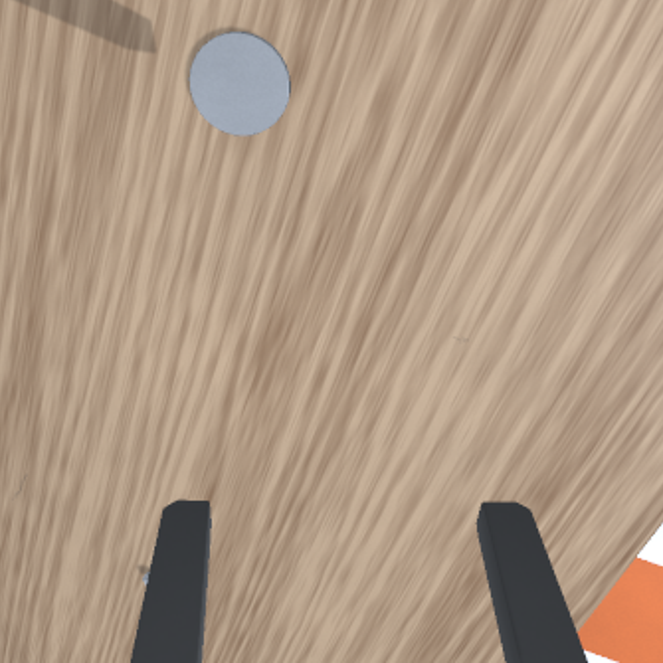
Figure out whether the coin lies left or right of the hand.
Going by the photo, left.
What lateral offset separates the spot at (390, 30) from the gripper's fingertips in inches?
0.6 inches to the right, roughly.
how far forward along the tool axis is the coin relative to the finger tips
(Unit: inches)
Roughly 4.4 inches.
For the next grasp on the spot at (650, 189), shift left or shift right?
I'd say right.
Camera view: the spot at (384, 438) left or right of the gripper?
I'd say right.
